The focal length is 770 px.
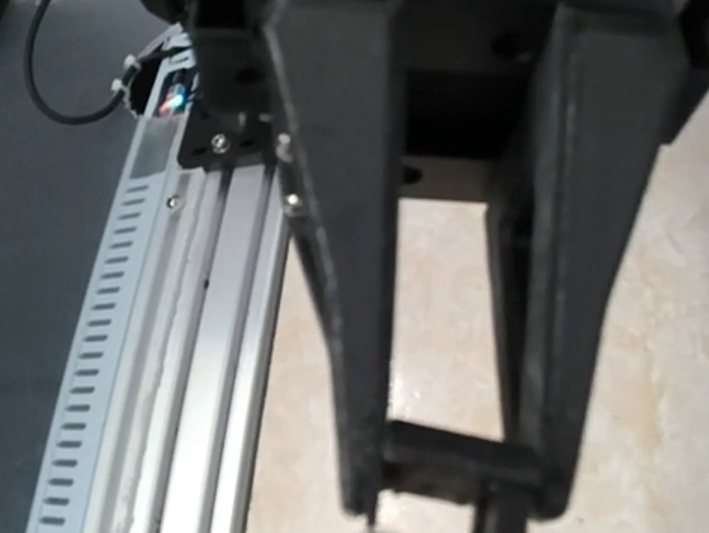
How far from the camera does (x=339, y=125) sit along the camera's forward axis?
10.5cm

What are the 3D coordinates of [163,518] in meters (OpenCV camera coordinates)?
(-0.096, 0.125, 0.366)

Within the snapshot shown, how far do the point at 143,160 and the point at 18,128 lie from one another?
5.87 inches

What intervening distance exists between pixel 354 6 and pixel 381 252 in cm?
3.5

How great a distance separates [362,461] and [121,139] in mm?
464

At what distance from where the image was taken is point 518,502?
10.1cm

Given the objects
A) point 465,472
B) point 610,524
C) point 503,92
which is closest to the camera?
point 465,472

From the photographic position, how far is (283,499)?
350mm

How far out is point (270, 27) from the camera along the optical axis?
10.7 centimetres

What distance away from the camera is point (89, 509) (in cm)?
38.0

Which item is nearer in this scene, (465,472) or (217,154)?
(465,472)

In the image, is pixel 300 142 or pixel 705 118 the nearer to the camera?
pixel 300 142

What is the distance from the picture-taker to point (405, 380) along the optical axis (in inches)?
14.12

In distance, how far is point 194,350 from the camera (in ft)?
1.37

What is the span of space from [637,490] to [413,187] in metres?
0.21

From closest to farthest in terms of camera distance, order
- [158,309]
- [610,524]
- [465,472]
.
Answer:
1. [465,472]
2. [610,524]
3. [158,309]

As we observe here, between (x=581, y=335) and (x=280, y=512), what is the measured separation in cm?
27.3

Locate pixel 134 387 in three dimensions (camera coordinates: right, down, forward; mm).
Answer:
(-120, 66, 409)

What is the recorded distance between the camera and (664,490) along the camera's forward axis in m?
0.29

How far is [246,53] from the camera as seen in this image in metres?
0.13

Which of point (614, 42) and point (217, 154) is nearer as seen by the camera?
point (614, 42)

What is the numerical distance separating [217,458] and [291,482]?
0.05m

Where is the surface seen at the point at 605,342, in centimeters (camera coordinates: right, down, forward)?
(11.2, 3.4, 33.2)
